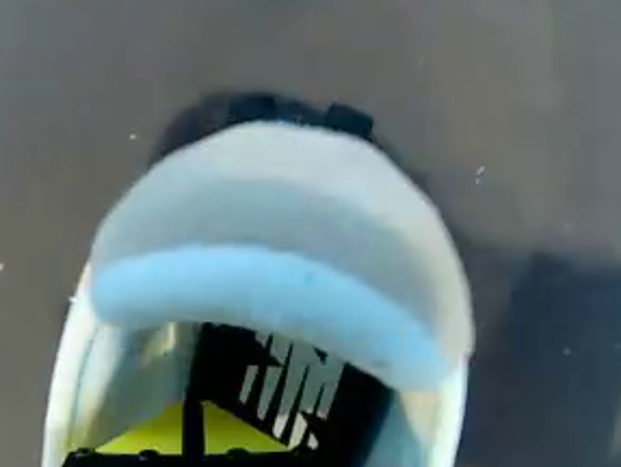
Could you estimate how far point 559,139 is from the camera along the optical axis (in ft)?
0.54

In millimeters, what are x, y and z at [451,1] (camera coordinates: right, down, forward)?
(61, -90, 161)

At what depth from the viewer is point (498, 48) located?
163 millimetres

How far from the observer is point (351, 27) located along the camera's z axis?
15.9 centimetres

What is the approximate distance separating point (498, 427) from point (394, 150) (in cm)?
12.0

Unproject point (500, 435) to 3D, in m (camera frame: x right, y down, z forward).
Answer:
(0.086, 0.083, 0.170)

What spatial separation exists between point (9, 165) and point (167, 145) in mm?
68

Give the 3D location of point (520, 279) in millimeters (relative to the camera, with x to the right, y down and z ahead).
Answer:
(84, 18, 167)

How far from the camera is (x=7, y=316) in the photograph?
156mm

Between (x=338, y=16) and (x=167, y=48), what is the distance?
0.07m

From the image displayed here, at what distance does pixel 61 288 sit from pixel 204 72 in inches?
3.93

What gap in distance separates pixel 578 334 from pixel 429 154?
4.01 inches

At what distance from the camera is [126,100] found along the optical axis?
0.15 m

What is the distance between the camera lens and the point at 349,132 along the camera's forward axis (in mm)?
160

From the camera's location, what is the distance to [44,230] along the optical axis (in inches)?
6.12

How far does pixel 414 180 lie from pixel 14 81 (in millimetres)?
163

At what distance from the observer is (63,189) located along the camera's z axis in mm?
155

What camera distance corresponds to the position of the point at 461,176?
16.4cm
